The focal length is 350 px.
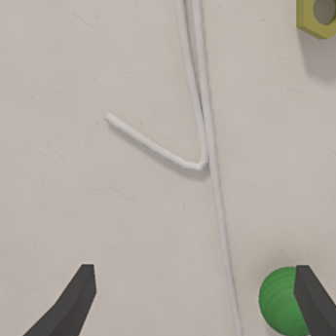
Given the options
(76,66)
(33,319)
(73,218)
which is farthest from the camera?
(33,319)

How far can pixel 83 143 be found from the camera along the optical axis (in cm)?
26.6

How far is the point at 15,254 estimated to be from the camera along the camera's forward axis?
0.302 meters

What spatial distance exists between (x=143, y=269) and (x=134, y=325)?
0.202 ft

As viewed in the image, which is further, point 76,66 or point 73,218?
point 73,218

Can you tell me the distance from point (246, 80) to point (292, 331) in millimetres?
186

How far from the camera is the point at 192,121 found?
0.836 ft

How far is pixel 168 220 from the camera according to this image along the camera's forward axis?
0.928ft

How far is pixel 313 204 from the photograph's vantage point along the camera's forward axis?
270 millimetres

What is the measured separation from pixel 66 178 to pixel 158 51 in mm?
119

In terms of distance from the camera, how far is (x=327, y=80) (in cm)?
23.9

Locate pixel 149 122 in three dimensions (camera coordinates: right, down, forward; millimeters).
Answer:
(-13, -34, 257)

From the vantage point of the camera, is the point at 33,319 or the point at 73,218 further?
the point at 33,319

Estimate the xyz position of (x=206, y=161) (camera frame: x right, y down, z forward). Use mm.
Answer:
(29, -5, 258)

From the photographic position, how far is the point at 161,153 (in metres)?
0.258

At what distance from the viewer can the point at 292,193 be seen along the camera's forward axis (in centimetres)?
26.8

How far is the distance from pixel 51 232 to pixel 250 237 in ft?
0.538
